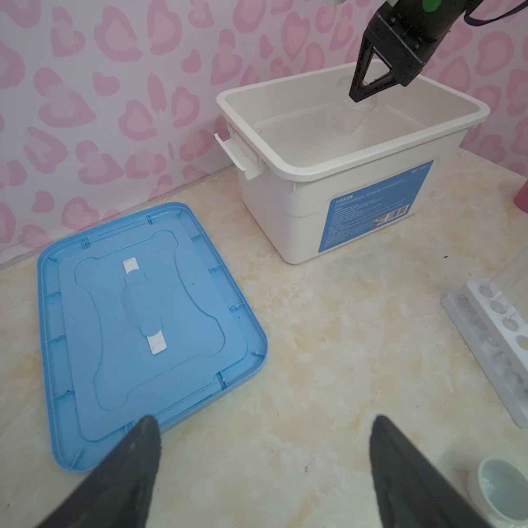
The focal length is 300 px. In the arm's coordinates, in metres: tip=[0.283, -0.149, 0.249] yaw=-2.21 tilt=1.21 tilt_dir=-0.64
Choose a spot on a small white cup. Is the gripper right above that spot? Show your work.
Small white cup: pixel (504, 494)
Spot straight below the gripper: (261, 513)
Error right in the image: about 0.218 m
Error up in the image: about 0.008 m
Image right, in the arm's axes = (cos(yaw), sin(yaw)) = (cos(-2.21), sin(-2.21)) = (-0.597, -0.803)
Image up, in the arm's axes = (-sin(yaw), cos(yaw)) = (0.803, -0.597)
Move = error right * image right + error up * image up = 0.218 * (-0.597, -0.803) + 0.008 * (0.803, -0.597) = (-0.124, -0.180) m
New position = tip + move = (0.283, -0.149) + (-0.124, -0.180) = (0.159, -0.329) m
Length of the move = sqrt((-0.124)^2 + (-0.180)^2) = 0.219 m
Lined up (within 0.02 m)? 0.219 >= 0.02, so no
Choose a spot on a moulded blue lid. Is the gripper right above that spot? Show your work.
Moulded blue lid: pixel (106, 320)
Spot straight below the gripper: (261, 513)
Error right in the image: about -0.205 m
Error up in the image: about 0.194 m
Image right, in the arm's axes = (cos(yaw), sin(yaw)) = (cos(-2.21), sin(-2.21)) = (-0.597, -0.803)
Image up, in the arm's axes = (-sin(yaw), cos(yaw)) = (0.803, -0.597)
Move = error right * image right + error up * image up = -0.205 * (-0.597, -0.803) + 0.194 * (0.803, -0.597) = (0.278, 0.049) m
New position = tip + move = (0.283, -0.149) + (0.278, 0.049) = (0.561, -0.100) m
Length of the move = sqrt(0.278^2 + 0.049^2) = 0.282 m
Lined up (within 0.02 m)? 0.282 >= 0.02, so no
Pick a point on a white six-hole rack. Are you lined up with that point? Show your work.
White six-hole rack: pixel (522, 348)
Spot straight below the gripper: (261, 513)
Error right in the image: about 0.295 m
Error up in the image: about 0.128 m
Image right, in the arm's axes = (cos(yaw), sin(yaw)) = (cos(-2.21), sin(-2.21)) = (-0.597, -0.803)
Image up, in the arm's axes = (-sin(yaw), cos(yaw)) = (0.803, -0.597)
Move = error right * image right + error up * image up = 0.295 * (-0.597, -0.803) + 0.128 * (0.803, -0.597) = (-0.073, -0.313) m
New position = tip + move = (0.283, -0.149) + (-0.073, -0.313) = (0.210, -0.462) m
Length of the move = sqrt((-0.073)^2 + (-0.313)^2) = 0.321 m
Lined up (within 0.02 m)? 0.321 >= 0.02, so no
